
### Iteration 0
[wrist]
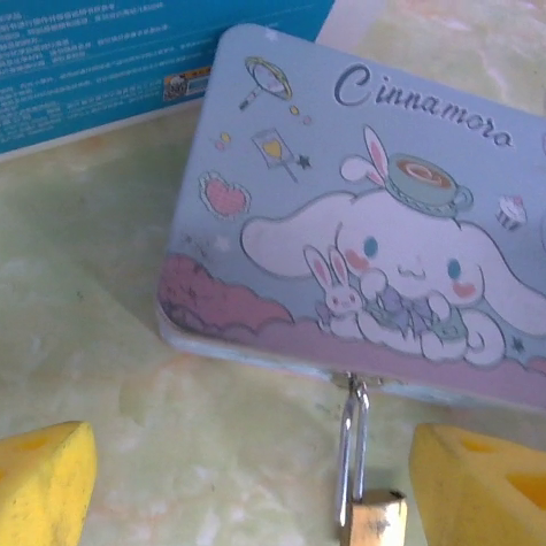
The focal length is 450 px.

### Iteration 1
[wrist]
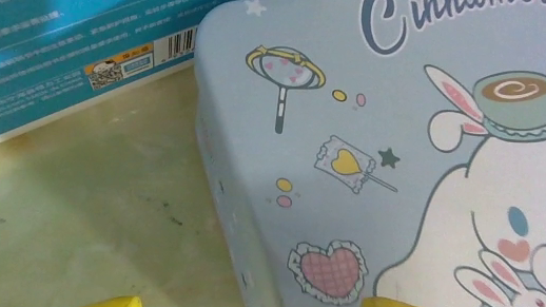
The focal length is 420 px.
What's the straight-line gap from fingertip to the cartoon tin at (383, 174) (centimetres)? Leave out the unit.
4.7
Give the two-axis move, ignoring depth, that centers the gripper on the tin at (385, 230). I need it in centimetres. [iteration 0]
right: 4.9; up: 0.4
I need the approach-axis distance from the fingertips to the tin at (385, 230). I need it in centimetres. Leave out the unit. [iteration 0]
8.9
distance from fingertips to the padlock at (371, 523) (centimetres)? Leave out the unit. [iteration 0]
13.9
